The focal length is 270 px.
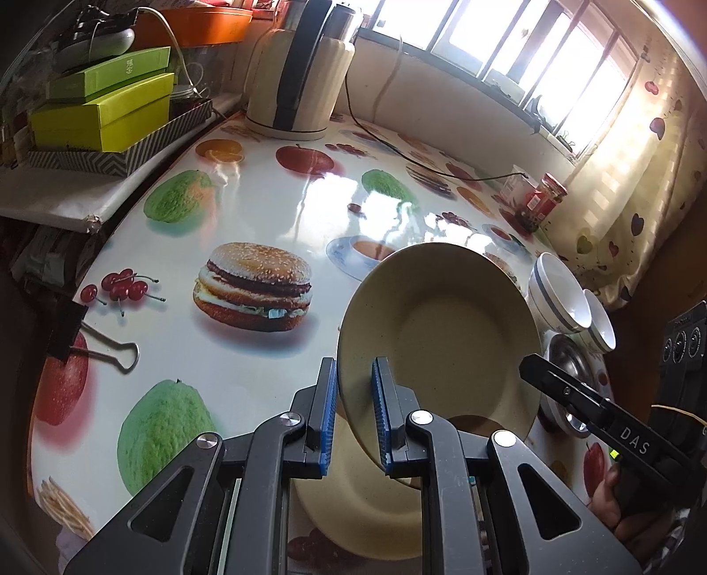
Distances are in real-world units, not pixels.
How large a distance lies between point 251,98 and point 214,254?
299 millimetres

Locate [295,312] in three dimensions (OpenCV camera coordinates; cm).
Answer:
(-4.2, 1.2, 20.3)

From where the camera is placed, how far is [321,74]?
0.930ft

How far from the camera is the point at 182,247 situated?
0.652 feet

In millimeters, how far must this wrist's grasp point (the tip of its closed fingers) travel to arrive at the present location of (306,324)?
79

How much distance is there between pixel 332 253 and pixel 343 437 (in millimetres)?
160

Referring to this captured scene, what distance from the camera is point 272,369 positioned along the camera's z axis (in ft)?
0.57

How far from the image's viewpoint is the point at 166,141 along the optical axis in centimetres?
26.6

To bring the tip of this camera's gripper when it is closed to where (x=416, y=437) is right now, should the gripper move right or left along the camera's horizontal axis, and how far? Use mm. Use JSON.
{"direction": "right", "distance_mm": 20}

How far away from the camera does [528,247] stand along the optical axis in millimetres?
442

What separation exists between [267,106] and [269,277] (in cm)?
28.5

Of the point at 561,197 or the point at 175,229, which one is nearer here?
the point at 175,229

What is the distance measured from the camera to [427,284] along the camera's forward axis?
0.505ft

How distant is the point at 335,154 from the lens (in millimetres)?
371

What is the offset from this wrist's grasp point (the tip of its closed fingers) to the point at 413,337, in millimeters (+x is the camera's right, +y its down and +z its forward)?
(34, -12, 13)

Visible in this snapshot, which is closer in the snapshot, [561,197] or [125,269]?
[125,269]

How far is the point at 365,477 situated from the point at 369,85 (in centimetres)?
67.1

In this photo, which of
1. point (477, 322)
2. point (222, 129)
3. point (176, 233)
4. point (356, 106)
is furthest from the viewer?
point (356, 106)

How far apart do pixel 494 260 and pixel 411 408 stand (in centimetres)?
34.0

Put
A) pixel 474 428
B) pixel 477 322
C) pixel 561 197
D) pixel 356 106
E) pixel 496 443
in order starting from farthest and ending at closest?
pixel 356 106 → pixel 561 197 → pixel 477 322 → pixel 474 428 → pixel 496 443

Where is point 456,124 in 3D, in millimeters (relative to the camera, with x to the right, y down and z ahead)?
(256, -420, 529)

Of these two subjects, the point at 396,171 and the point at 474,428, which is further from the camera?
the point at 396,171

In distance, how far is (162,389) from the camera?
136 millimetres

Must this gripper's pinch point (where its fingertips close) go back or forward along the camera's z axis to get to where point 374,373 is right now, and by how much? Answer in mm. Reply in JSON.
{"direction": "back", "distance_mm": 21}

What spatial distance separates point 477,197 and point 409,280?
45.0 cm

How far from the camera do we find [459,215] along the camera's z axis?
1.290ft

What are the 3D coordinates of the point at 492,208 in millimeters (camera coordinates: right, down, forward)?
(290, -181, 483)
